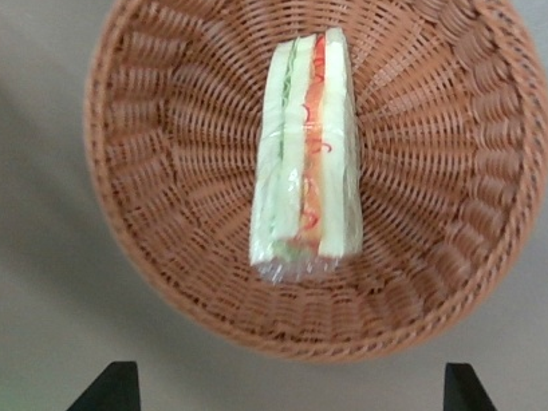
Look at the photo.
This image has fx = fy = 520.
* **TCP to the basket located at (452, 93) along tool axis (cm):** 20
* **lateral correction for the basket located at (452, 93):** right
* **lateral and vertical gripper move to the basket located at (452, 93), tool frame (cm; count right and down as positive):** 9, -9
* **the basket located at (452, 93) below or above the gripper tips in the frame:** above
